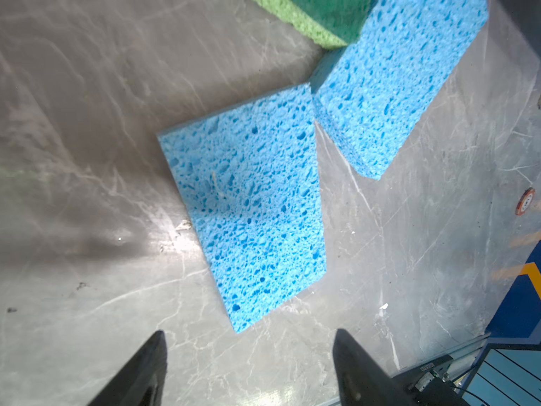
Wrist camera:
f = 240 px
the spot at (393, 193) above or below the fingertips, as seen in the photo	Above.
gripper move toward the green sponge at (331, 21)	Right 36mm / up 109mm / forward 64mm.
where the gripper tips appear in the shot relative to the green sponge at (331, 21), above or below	Below.
